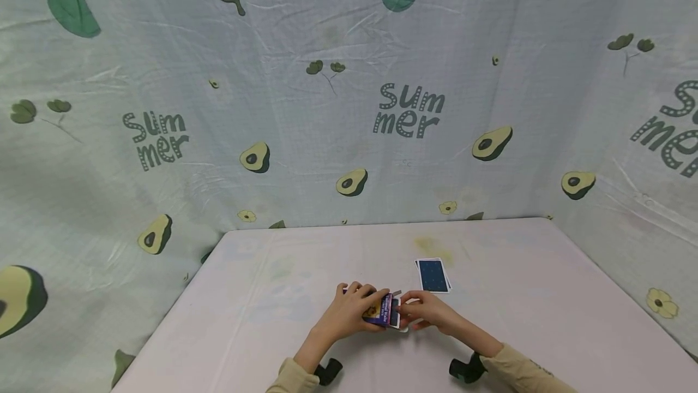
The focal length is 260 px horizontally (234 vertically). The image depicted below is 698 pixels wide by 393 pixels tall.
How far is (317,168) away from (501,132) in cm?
46.8

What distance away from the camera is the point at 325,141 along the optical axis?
65.9 cm

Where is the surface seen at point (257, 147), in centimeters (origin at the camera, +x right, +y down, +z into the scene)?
(-24.4, -14.1, 67.0)

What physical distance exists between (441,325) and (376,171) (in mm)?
420

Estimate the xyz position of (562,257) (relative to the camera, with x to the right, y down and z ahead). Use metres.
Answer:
(0.506, 0.160, 0.627)

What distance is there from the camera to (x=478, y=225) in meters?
0.756

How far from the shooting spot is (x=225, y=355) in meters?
0.502

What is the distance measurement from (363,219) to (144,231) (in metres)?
0.534

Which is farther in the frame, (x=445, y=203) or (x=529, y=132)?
(x=445, y=203)

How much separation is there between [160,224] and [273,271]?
0.282m

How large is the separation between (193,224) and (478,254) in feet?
2.494

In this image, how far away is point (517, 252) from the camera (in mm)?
650

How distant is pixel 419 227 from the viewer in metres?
0.780

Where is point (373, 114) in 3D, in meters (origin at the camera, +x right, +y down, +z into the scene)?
(0.049, -0.214, 0.612)

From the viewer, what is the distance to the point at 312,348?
0.405m

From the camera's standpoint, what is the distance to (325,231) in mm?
807

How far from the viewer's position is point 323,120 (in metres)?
0.627

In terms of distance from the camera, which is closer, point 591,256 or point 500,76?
point 500,76

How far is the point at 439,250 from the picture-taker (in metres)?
0.684

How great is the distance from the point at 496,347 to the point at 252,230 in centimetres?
70.5

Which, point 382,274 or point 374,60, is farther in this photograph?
point 382,274
